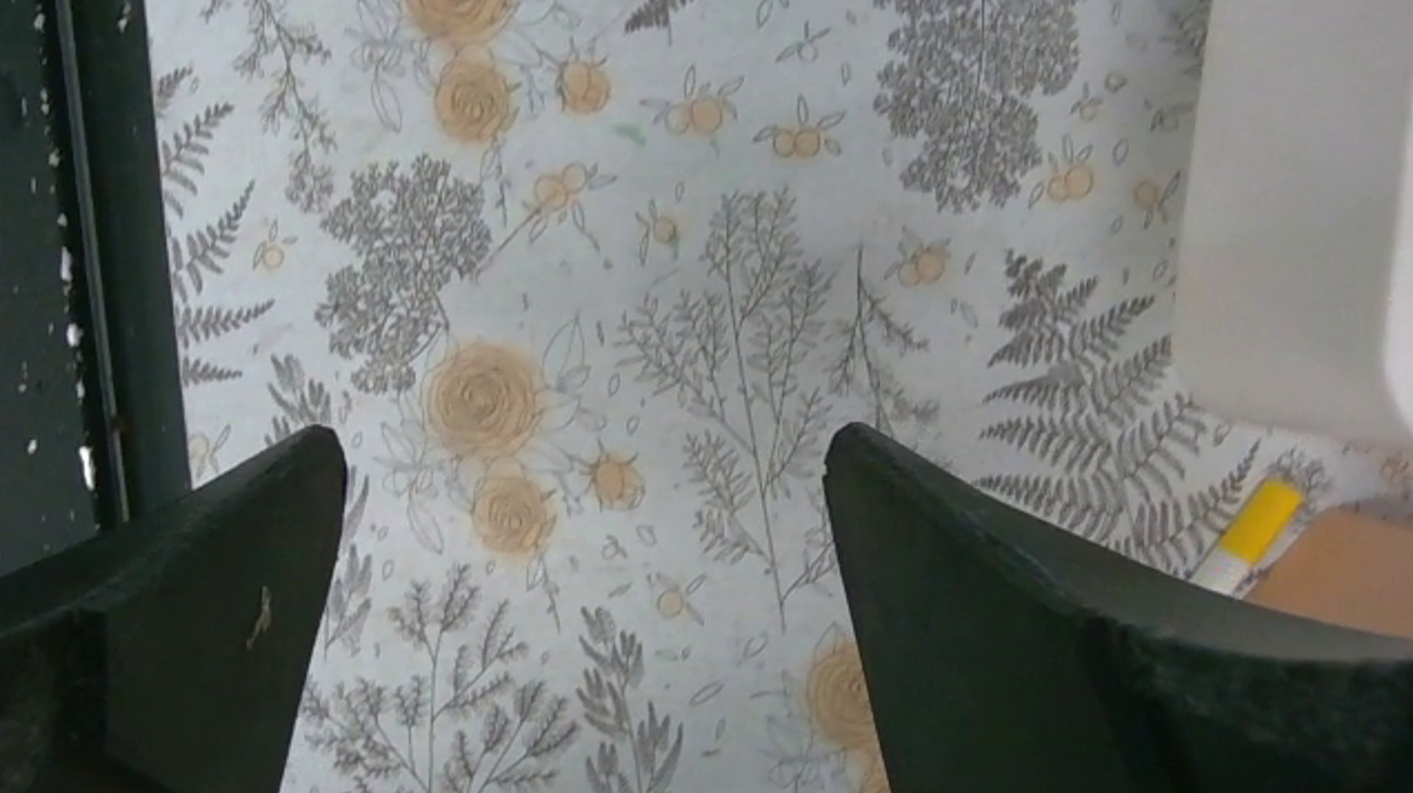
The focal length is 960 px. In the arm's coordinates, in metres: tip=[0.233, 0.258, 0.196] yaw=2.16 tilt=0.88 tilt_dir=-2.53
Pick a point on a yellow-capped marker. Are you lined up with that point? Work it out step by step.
Yellow-capped marker: at (1276, 500)
Going straight down, the gripper lands at: (606, 385)
Error right in the picture: about 0.230 m
Error up in the picture: about -0.041 m
Picture right, in the arm's axes = (cos(yaw), sin(yaw)) = (cos(2.16), sin(2.16)) = (-0.556, 0.831)
Picture up, in the arm's axes = (-sin(yaw), cos(yaw)) = (-0.831, -0.556)
Move = error right * picture right + error up * picture up = 0.230 * (-0.556, 0.831) + (-0.041) * (-0.831, -0.556) = (-0.094, 0.214) m
New position = tip + move = (0.233, 0.258) + (-0.094, 0.214) = (0.139, 0.472) m
Distance to move = sqrt((-0.094)^2 + 0.214^2) = 0.234 m
Lined up (within 0.02 m)? 0.234 >= 0.02, so no
